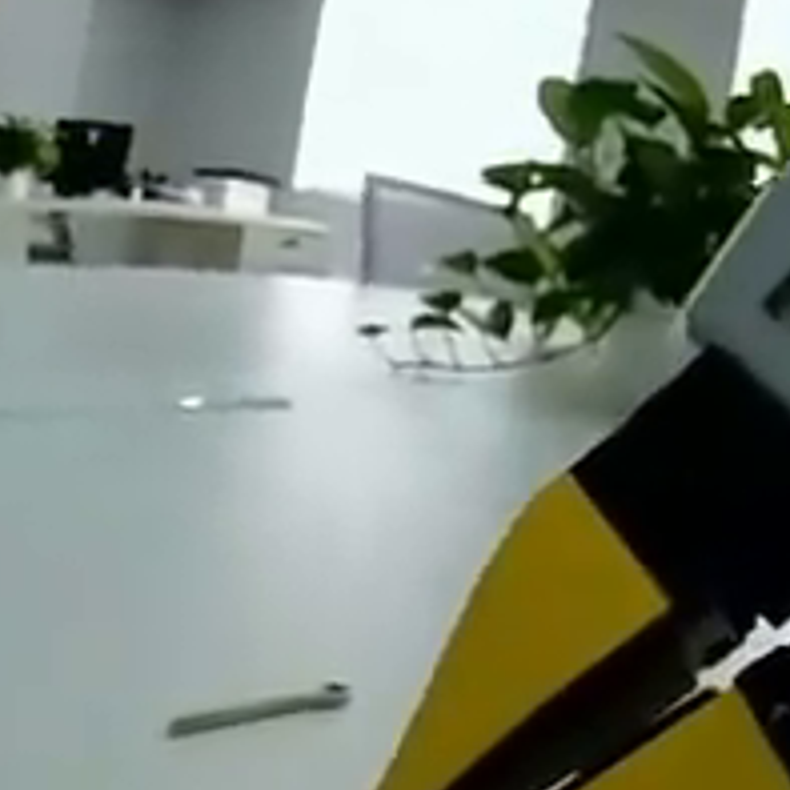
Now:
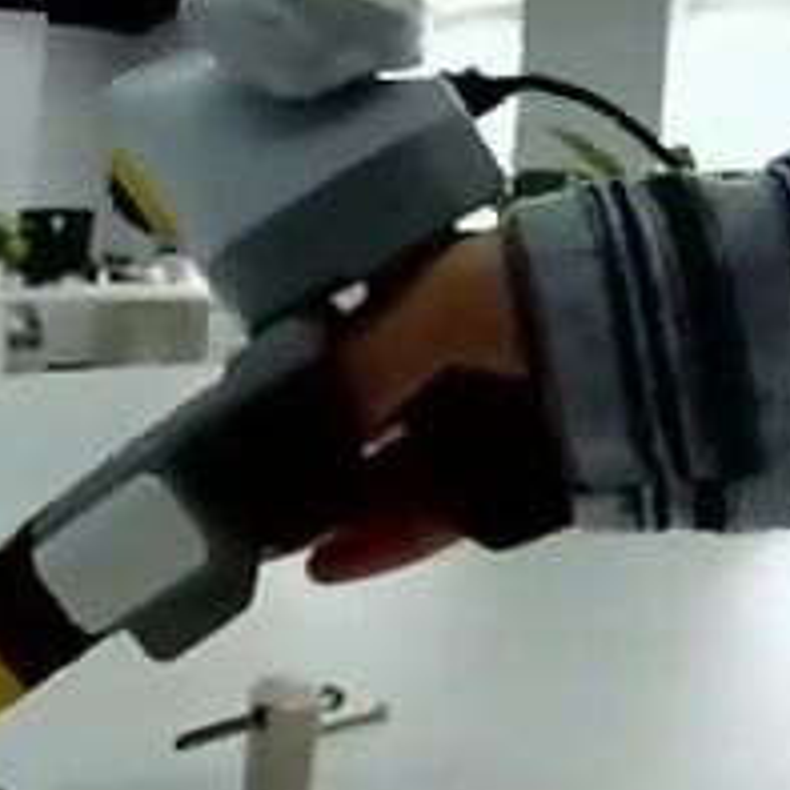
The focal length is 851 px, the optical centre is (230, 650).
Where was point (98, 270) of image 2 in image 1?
[132, 186]
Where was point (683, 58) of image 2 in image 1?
[760, 23]
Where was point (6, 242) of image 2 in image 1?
[37, 150]
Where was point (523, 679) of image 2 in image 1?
hidden
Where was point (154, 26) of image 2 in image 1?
out of view
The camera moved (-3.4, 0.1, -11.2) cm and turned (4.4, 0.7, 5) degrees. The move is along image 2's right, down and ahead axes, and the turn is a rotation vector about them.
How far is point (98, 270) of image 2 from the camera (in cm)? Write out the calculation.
Same point in image 1: (132, 186)
Lens distortion: too large to triangulate
Depth: about 362.4 cm
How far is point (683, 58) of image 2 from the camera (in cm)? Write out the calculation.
Same point in image 1: (760, 23)
Lens distortion: too large to triangulate
Depth: about 196.7 cm
